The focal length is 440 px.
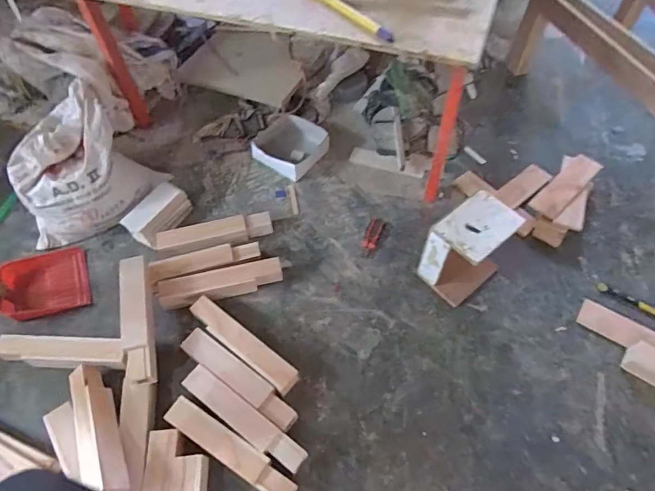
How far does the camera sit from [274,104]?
2.148 metres

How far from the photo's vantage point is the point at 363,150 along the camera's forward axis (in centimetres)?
200.7

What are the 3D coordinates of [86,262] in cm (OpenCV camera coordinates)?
(-93.7, 6.6, 171.6)

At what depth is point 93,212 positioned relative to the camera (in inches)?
67.37

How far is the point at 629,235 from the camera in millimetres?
1745

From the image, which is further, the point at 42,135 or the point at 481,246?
the point at 42,135

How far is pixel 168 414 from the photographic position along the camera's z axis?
1342mm

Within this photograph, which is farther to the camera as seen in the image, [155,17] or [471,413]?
[155,17]

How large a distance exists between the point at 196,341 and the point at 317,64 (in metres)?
1.429

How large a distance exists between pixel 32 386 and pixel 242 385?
0.696 m

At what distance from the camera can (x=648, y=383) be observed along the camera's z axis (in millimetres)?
1424

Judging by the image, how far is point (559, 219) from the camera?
5.454 ft

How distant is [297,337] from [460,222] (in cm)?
67.7

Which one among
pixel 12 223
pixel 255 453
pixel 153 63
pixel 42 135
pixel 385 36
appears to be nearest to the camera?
pixel 385 36

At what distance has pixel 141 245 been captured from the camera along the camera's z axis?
175.1 cm

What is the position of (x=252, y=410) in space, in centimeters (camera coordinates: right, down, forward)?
(-23.0, 50.6, 134.6)

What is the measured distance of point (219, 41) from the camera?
2278 millimetres

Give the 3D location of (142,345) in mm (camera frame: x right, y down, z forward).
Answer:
(-581, 316, 1385)

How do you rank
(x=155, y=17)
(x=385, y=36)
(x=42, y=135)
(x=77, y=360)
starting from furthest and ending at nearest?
(x=155, y=17)
(x=42, y=135)
(x=77, y=360)
(x=385, y=36)

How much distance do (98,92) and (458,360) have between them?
1.864 meters

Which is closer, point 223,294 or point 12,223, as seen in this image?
point 223,294

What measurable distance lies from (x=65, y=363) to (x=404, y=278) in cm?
120.3

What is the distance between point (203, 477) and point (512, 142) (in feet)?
6.033
